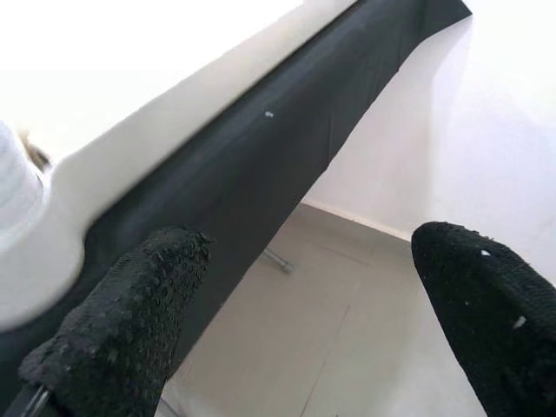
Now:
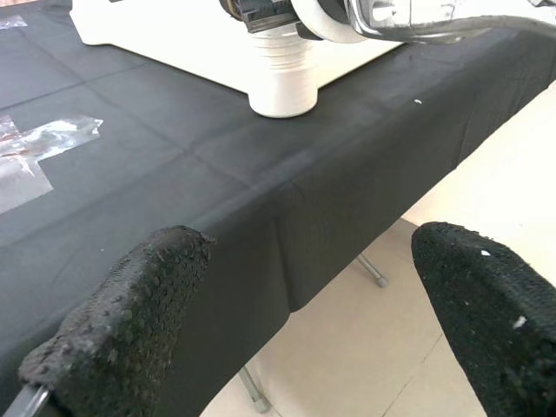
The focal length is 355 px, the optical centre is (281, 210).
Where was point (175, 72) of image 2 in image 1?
out of view
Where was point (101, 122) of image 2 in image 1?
out of view
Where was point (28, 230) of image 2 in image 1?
out of view
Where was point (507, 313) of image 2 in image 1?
on the gripper
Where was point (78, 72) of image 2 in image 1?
out of view
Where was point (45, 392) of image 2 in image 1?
on the gripper
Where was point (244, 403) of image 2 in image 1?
out of view
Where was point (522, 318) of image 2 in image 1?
on the gripper
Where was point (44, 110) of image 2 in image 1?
out of view
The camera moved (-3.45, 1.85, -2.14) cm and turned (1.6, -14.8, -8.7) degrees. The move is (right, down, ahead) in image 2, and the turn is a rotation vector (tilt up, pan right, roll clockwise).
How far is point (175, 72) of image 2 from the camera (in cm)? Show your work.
Match in image 1: out of view, so can't triangulate
Estimated depth ~ 37.2 cm
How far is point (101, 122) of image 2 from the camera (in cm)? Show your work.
Match in image 1: out of view, so can't triangulate
Estimated depth ~ 29.8 cm
